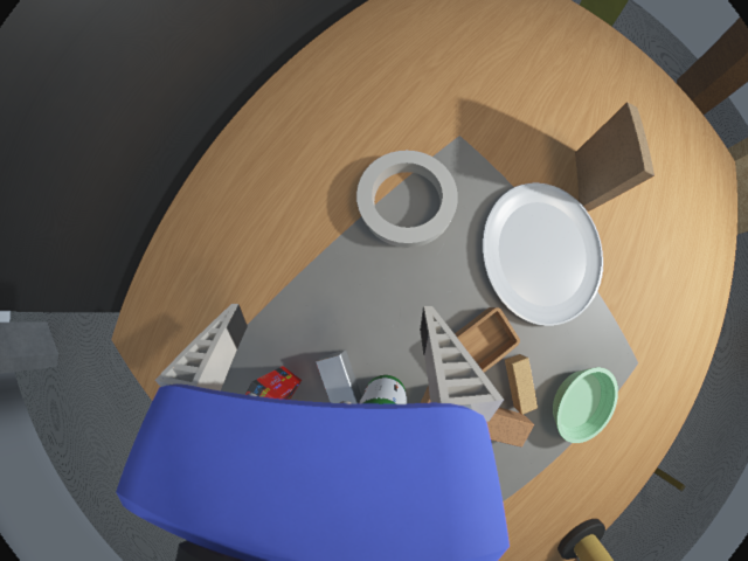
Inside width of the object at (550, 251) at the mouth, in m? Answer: 0.16 m
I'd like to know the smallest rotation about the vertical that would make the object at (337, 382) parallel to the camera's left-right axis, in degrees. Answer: 72°
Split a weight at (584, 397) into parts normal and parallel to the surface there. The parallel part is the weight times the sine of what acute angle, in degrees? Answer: 0°
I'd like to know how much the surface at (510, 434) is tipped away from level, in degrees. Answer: 0°
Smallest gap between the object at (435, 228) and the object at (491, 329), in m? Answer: 0.10 m
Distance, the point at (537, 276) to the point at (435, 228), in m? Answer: 0.13 m
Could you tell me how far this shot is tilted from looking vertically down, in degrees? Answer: 7°
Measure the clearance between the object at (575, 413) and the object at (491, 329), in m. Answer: 0.09 m
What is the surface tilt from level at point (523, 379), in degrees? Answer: 1°
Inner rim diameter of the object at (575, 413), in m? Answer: 0.09 m
